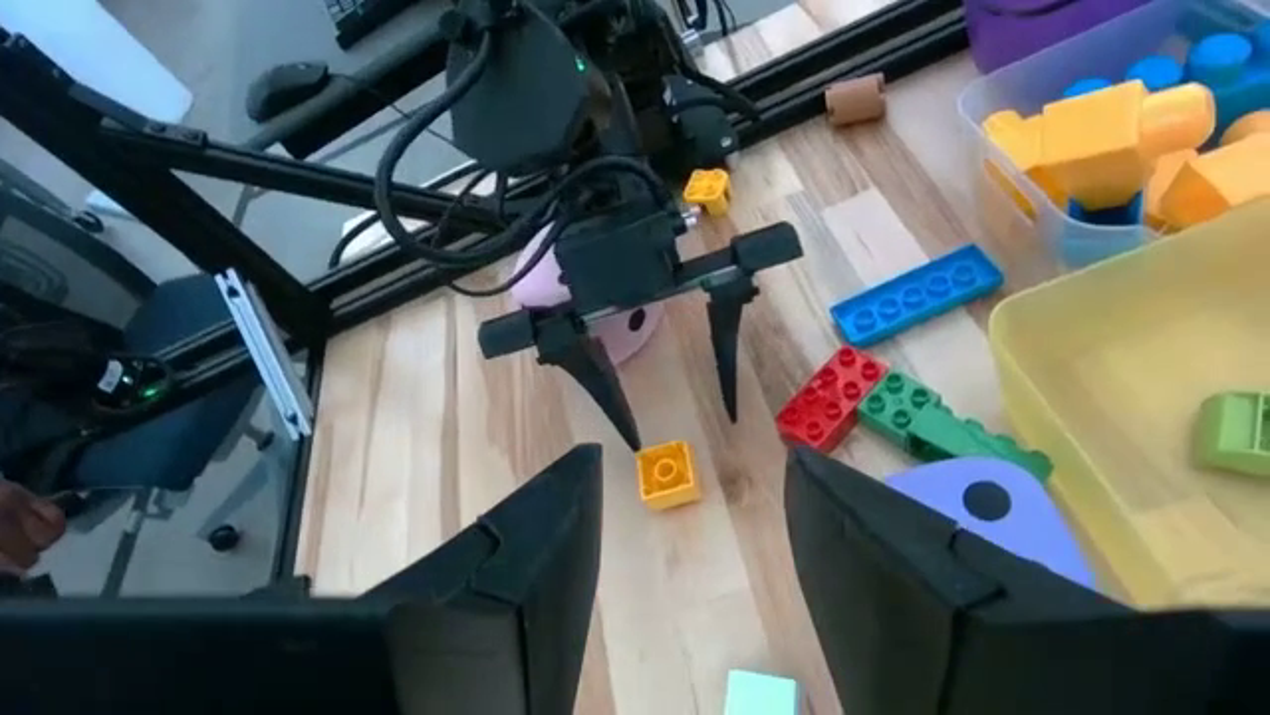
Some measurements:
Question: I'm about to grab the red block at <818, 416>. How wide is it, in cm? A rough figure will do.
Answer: 3 centimeters.

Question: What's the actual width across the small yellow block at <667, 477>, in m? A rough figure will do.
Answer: 0.03 meters.

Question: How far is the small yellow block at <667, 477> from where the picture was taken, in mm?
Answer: 375 millimeters.

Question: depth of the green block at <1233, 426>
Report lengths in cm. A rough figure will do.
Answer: 29 centimeters.

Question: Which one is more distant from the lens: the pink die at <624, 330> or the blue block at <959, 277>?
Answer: The pink die.

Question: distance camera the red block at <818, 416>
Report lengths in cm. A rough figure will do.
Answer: 37 centimeters.

